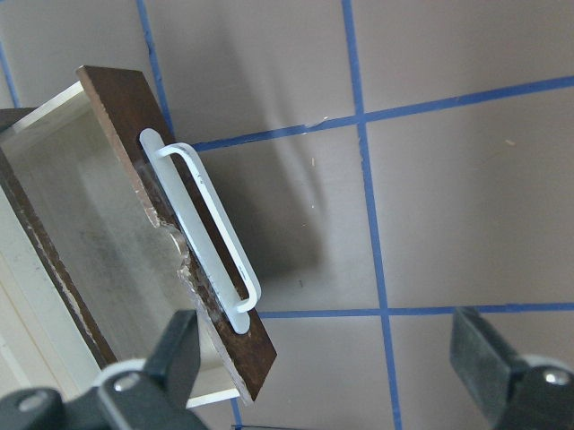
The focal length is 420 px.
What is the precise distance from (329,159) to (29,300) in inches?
12.54

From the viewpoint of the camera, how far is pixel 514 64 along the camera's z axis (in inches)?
15.65

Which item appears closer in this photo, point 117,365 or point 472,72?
point 117,365

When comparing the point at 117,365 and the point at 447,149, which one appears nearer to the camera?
the point at 117,365

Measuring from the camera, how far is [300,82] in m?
0.460

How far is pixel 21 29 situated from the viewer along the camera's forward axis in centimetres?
54.1

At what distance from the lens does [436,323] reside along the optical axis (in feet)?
1.633

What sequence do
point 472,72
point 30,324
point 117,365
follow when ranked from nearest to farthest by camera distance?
point 30,324
point 117,365
point 472,72

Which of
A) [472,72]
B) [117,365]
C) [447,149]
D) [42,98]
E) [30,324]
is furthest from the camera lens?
[42,98]

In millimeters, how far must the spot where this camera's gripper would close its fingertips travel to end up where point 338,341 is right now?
406

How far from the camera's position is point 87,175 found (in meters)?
0.421

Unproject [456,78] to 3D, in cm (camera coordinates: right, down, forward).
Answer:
(16.0, -13.4, 41.6)

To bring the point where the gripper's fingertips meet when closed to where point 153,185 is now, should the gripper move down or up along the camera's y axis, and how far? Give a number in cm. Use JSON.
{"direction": "up", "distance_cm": 6.1}

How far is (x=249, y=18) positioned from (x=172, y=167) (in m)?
0.198

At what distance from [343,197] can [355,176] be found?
28mm

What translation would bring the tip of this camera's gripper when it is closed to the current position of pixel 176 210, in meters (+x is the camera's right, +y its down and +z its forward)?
(-0.112, -0.041, 0.200)

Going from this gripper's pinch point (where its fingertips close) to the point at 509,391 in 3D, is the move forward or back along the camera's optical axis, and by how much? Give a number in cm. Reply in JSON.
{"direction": "back", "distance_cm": 5.2}

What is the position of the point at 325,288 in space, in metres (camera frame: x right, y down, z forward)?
(0.038, 0.093, 0.525)

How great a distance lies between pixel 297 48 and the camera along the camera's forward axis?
450mm

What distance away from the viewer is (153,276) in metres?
0.435

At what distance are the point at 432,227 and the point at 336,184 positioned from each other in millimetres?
117

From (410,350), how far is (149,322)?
0.311 m

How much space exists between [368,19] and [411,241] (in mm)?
241

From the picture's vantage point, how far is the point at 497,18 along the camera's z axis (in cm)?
39.1

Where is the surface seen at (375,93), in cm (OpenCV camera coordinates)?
(8.5, -12.6, 44.2)

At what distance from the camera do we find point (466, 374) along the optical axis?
5.21 inches

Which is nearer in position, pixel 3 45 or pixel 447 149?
pixel 447 149
